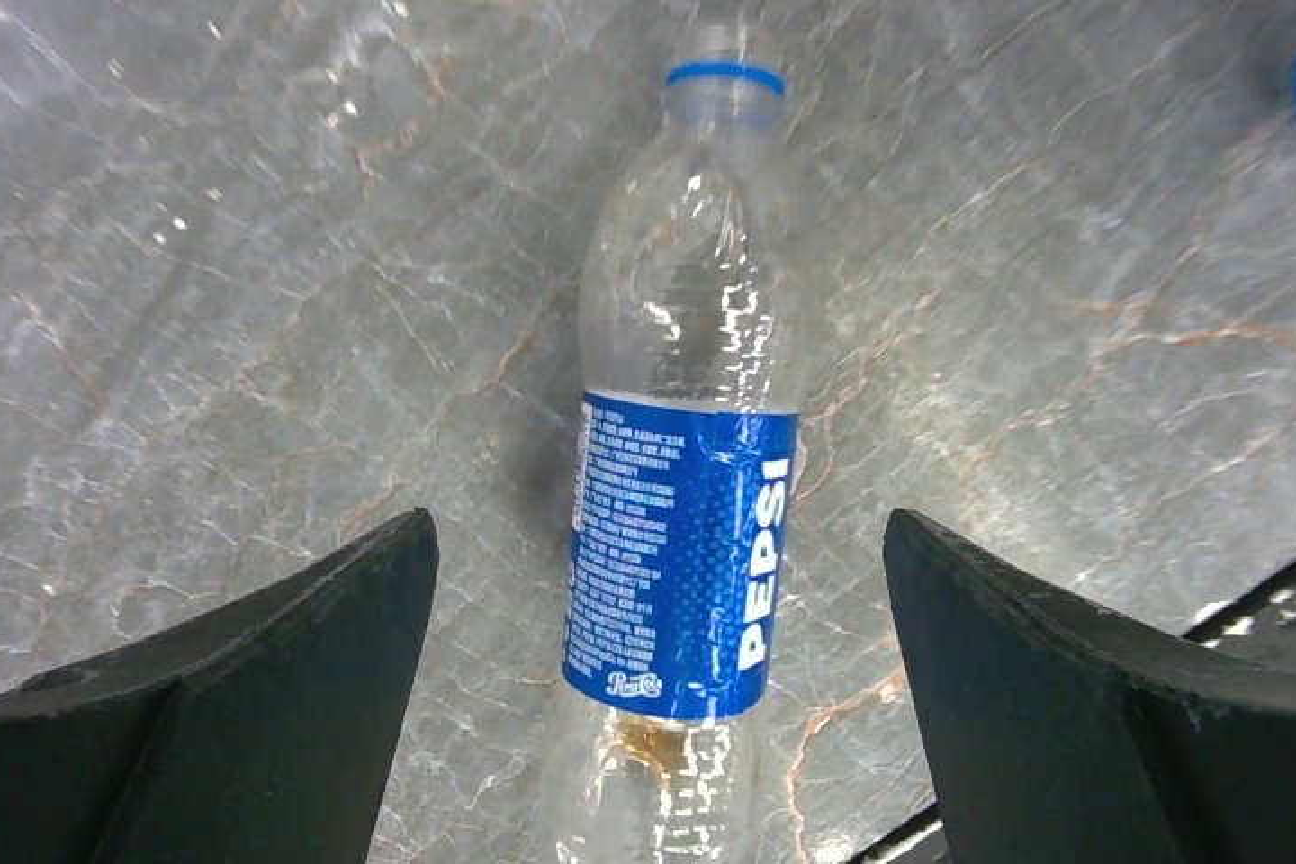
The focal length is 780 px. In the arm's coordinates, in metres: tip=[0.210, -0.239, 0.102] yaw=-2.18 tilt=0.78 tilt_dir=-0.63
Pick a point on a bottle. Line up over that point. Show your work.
Bottle: at (692, 301)
Where the gripper would land: (658, 500)
Error right in the image ~ 0.009 m
Error up in the image ~ 0.047 m
Image right, in the arm's axes = (cos(yaw), sin(yaw)) = (cos(-2.18), sin(-2.18)) = (-0.572, -0.820)
Image up, in the arm's axes = (-sin(yaw), cos(yaw)) = (0.820, -0.572)
Move = error right * image right + error up * image up = 0.009 * (-0.572, -0.820) + 0.047 * (0.820, -0.572) = (0.033, -0.034) m
Target = tip + move = (0.210, -0.239) + (0.033, -0.034) = (0.243, -0.273) m
Length of the move = sqrt(0.033**2 + (-0.034)**2) = 0.047 m
Already lined up (within 0.02 m)? 0.047 >= 0.02, so no
